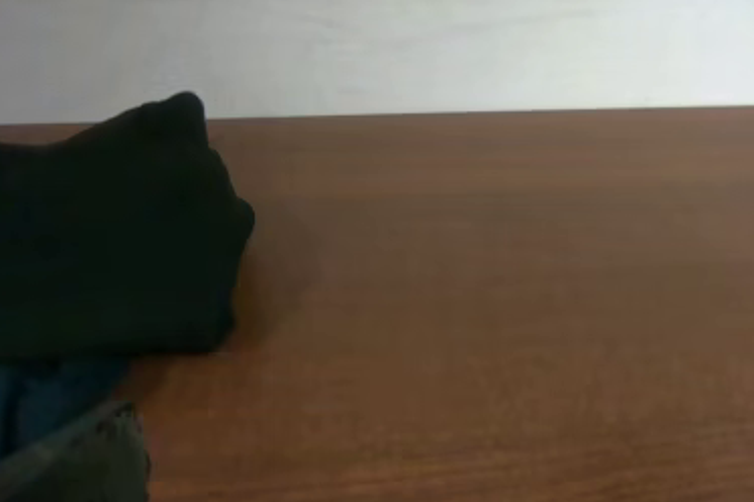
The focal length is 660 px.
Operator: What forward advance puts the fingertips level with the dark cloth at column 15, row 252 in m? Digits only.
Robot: 0.229
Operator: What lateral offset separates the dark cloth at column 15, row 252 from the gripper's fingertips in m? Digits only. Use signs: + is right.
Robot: -0.243
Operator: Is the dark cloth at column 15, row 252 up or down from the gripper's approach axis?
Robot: down
